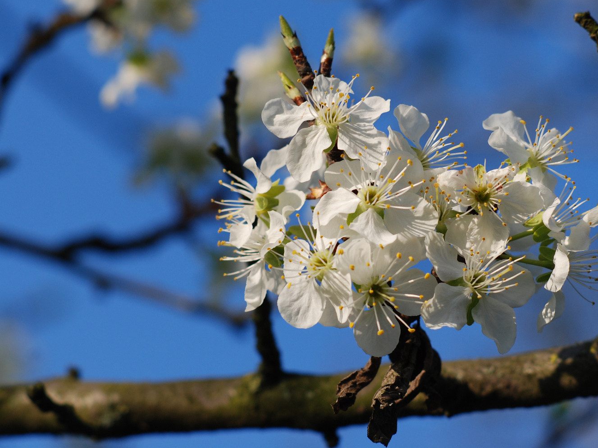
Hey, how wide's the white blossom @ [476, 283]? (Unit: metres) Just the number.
0.022

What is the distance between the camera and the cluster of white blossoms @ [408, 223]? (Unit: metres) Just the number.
0.141

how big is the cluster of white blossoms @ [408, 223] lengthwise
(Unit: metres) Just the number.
0.062

